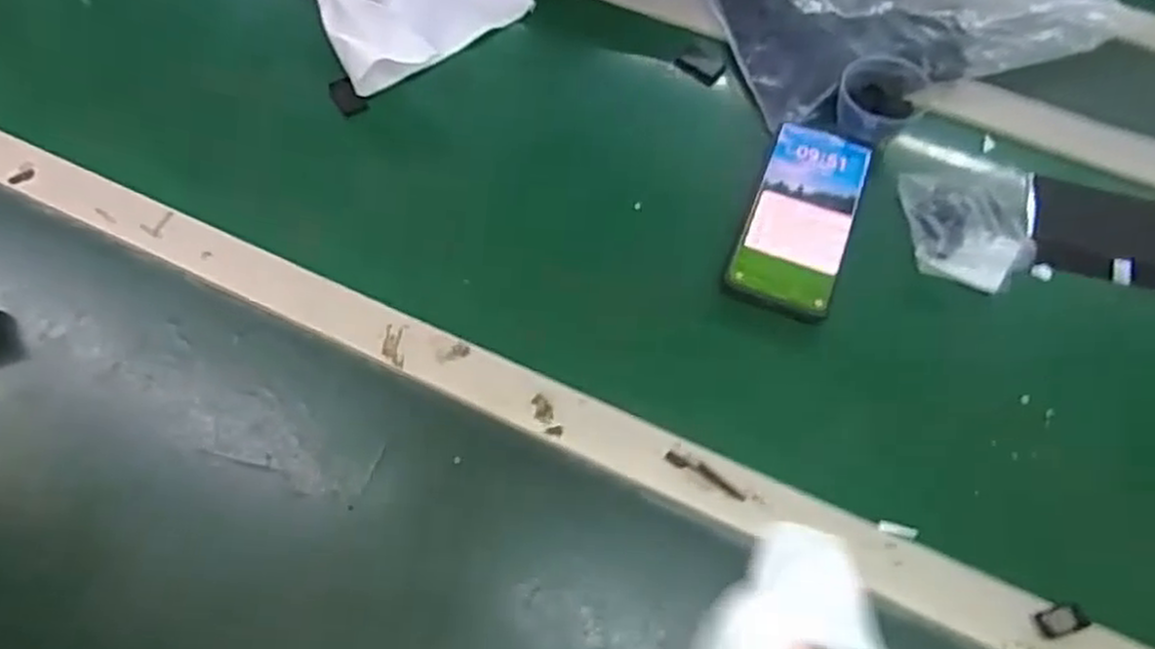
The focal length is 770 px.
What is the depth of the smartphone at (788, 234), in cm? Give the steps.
Edges: (834, 134), (770, 307)
True span across the view: about 13.2 cm
Span in the image = sqrt((834 - 770)^2 + (307 - 134)^2) = 184 px
Depth = focal length * true span / span in the image = 770 * 13.2 / 184 = 55.2 cm
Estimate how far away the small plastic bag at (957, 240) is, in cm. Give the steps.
Edges: (908, 234), (1030, 234)
True span across the view: about 8.8 cm
Span in the image = 1030 - 908 = 122 px
Depth = focal length * true span / span in the image = 770 * 8.8 / 122 = 55.5 cm
